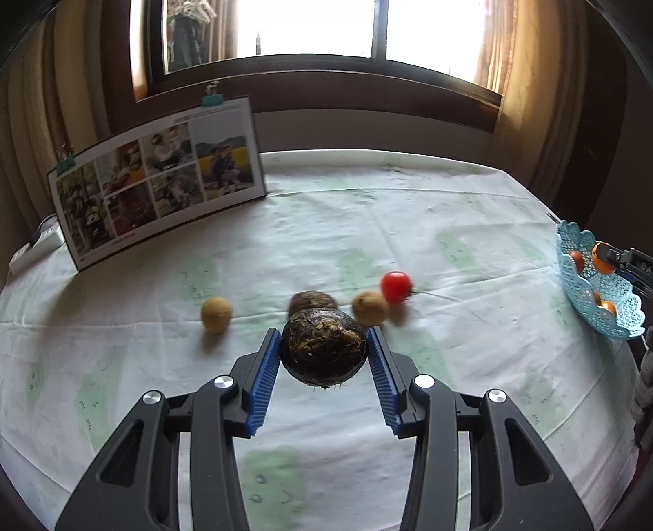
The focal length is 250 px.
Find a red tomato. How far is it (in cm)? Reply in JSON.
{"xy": [395, 286], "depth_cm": 19.6}
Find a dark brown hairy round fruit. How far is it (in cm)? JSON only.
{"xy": [322, 353], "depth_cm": 10.2}
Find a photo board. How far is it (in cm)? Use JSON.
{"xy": [159, 179], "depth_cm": 24.0}
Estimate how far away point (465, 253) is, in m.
0.257
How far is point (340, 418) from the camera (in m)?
0.140
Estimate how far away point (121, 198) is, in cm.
22.1
